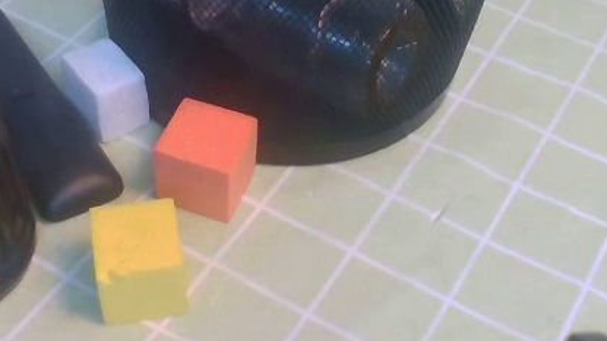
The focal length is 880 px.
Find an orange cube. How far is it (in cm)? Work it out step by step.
Location: (206, 148)
Endpoints: (188, 210), (222, 109)
Apparent size = sqrt((222 - 188)^2 + (210 - 109)^2) = 107 px
True size: about 4.9 cm
Depth = focal length * true size / apparent size = 880 * 4.9 / 107 = 40.3 cm
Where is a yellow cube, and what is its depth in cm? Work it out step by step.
Location: (142, 275)
Endpoints: (130, 204), (149, 319)
Apparent size = sqrt((149 - 130)^2 + (319 - 204)^2) = 117 px
True size: about 4.9 cm
Depth = focal length * true size / apparent size = 880 * 4.9 / 117 = 36.9 cm
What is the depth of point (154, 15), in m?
0.422
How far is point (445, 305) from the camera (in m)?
0.390
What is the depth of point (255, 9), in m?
0.407
